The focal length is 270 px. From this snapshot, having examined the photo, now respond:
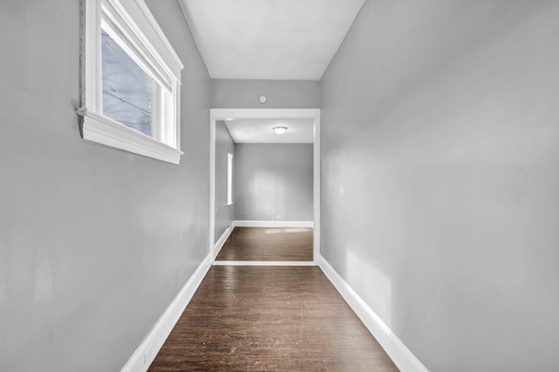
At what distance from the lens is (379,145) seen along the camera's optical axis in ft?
6.62

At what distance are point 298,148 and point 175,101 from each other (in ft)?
20.0

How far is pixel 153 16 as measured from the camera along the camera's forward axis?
1741 mm

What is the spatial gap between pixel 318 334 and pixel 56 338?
1.66m

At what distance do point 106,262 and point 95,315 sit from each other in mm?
218

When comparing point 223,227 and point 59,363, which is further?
point 223,227

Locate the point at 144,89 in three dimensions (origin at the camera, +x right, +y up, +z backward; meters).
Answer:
(-0.94, 0.68, -1.87)

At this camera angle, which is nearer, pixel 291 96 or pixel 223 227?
pixel 291 96

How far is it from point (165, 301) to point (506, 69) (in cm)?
230

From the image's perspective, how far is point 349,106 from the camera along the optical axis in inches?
105

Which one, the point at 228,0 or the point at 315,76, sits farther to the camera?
the point at 315,76

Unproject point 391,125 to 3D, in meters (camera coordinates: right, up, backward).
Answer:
(0.76, 0.41, -1.83)

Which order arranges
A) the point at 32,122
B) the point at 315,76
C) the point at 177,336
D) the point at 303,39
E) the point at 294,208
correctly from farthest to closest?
the point at 294,208 → the point at 315,76 → the point at 303,39 → the point at 177,336 → the point at 32,122

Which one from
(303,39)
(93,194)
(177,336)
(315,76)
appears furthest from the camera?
(315,76)

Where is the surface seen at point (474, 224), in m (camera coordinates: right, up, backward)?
(0.80, -0.16, -1.12)

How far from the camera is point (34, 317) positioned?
806 mm

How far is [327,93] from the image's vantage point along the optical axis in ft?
11.5

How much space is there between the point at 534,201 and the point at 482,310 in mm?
484

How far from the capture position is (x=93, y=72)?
3.50ft

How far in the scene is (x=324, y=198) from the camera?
3.66 meters

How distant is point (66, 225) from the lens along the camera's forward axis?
935mm

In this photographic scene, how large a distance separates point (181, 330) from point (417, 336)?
1618 millimetres

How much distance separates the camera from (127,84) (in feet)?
5.29
